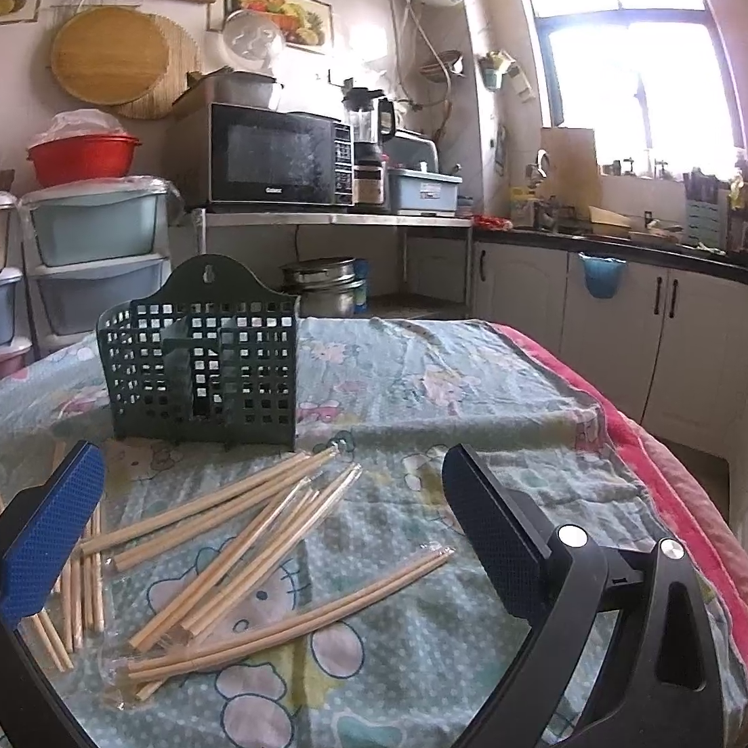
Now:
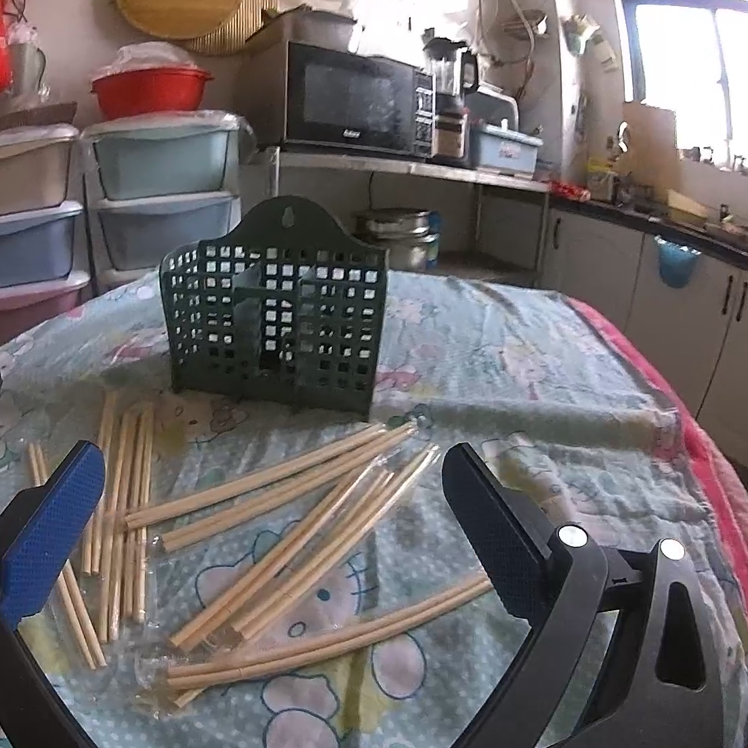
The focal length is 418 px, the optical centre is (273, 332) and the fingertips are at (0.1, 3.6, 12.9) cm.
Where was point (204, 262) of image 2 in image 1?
[136, 320]
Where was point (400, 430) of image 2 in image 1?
[322, 455]
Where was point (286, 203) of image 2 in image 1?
[206, 261]
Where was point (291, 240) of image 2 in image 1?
[214, 295]
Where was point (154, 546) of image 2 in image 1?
[108, 567]
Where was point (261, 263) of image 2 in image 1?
[186, 317]
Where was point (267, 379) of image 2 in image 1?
[200, 422]
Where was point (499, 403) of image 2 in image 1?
[417, 422]
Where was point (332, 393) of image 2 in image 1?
[258, 428]
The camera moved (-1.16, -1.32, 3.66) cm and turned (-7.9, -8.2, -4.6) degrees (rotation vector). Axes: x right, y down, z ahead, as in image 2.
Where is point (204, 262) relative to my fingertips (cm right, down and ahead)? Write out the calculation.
In image 1: (136, 320)
Lens distortion: small
Corrected for the turn = (136, 320) rotated by (7.9, 8.2, 4.6) degrees = (202, 255)
Disparity in y = 255 - 262 = -7 px, too small to triangulate
Estimated depth ≈ 37.1 cm
Right of the camera ≈ -6.3 cm
Down from the camera ≈ -6.3 cm
Offset = (right, down, depth) - fingertips = (-6.3, -6.3, 37.1) - (0.1, 3.6, 12.9) = (-6.4, -9.9, 24.2) cm
Would closing now pinch that exact spot? no
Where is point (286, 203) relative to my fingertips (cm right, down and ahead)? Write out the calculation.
In image 1: (206, 261)
Lens distortion: too large to triangulate
Estimated depth ≈ 34.5 cm
Right of the camera ≈ 1.1 cm
Down from the camera ≈ -11.0 cm
Offset = (right, down, depth) - fingertips = (1.1, -11.0, 34.5) - (0.1, 3.6, 12.9) = (1.0, -14.6, 21.6) cm
Would closing now pinch that exact spot? no
